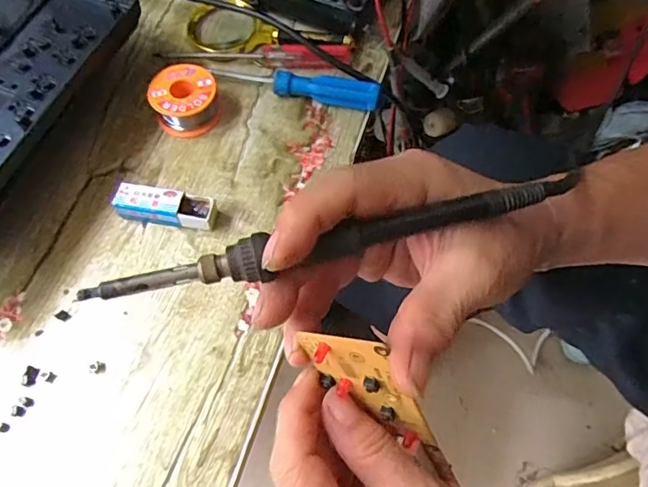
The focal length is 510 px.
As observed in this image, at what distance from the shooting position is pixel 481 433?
30.99 inches

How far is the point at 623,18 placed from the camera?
2.671 ft

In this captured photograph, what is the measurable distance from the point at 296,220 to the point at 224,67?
314 mm

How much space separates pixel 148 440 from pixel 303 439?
142mm

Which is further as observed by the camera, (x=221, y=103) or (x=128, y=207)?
(x=221, y=103)

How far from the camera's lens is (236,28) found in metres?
0.48

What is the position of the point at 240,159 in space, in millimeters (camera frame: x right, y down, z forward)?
(-67, -68, 416)

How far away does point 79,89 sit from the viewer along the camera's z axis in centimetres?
40.2

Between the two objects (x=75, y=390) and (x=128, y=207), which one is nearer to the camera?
(x=75, y=390)

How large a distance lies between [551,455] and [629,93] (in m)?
0.62

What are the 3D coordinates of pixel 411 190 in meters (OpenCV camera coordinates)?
(0.038, -0.023, 0.222)

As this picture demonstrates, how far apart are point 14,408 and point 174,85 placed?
262mm

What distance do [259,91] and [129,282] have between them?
0.901ft

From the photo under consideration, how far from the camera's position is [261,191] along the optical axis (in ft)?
1.32

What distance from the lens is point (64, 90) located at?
391mm

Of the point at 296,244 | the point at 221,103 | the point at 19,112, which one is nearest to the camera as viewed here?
the point at 296,244

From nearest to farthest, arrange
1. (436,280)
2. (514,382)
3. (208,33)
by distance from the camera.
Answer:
1. (436,280)
2. (208,33)
3. (514,382)

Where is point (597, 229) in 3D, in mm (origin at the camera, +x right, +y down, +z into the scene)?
(147, -8, 277)

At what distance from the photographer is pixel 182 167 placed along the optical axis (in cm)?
41.2

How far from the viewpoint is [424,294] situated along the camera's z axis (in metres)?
0.22

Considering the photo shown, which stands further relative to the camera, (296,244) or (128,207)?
(128,207)

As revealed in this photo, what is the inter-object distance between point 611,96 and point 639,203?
0.75 m

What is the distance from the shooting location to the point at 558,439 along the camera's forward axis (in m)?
0.79
